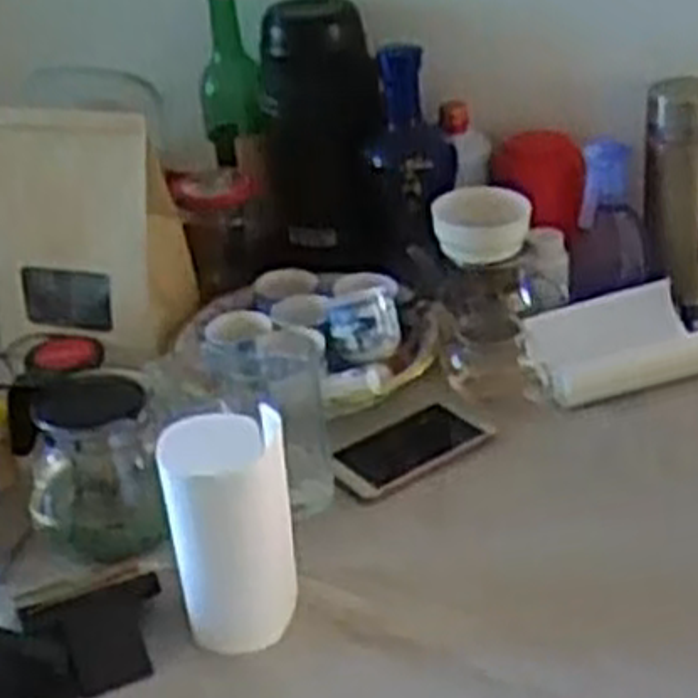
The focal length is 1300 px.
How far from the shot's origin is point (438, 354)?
1.134m

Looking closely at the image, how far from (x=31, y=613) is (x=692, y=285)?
0.683 meters

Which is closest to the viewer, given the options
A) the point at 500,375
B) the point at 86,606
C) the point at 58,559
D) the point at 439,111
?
the point at 86,606

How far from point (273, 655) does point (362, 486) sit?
0.199m

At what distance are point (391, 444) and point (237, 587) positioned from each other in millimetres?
281

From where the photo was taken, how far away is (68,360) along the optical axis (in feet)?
3.419

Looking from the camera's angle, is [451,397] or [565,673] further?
[451,397]

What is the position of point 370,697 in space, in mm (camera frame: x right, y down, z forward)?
(14, 224, 837)

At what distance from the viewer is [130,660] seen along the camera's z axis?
2.830ft

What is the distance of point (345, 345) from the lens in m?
1.130

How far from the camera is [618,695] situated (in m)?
0.866

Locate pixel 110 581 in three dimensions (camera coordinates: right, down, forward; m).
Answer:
(-0.165, 0.160, 0.898)

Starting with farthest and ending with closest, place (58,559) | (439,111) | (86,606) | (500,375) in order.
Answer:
1. (439,111)
2. (500,375)
3. (58,559)
4. (86,606)

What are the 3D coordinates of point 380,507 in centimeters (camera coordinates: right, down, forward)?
(2.5, 12.2, 100.3)

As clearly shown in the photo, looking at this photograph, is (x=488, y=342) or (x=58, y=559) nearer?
(x=58, y=559)

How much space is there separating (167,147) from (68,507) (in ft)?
1.751

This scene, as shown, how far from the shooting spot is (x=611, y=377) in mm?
1128

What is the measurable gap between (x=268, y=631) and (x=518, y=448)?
293mm

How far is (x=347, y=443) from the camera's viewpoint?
1.100 metres

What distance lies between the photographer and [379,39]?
117.5cm

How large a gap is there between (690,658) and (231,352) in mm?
425

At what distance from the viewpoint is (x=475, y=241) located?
115.3cm

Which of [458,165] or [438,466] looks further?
[458,165]
